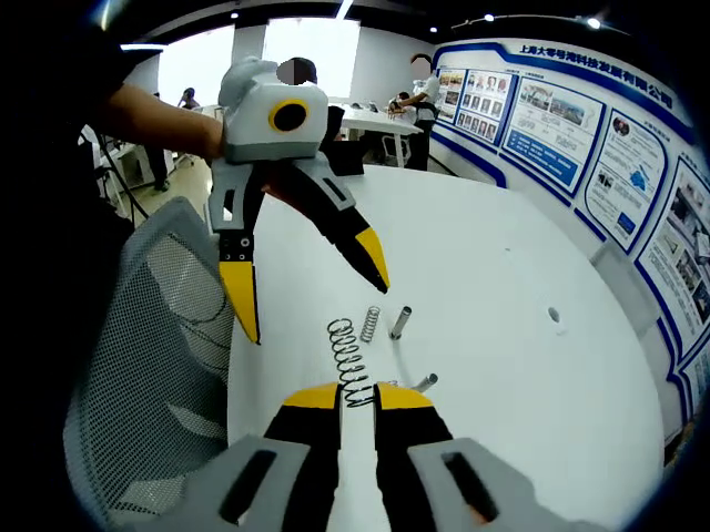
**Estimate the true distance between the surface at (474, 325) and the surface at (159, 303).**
It comes to 447 millimeters.

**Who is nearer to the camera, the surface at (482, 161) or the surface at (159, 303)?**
The surface at (159, 303), by the look of it.

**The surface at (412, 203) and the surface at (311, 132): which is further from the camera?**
The surface at (412, 203).

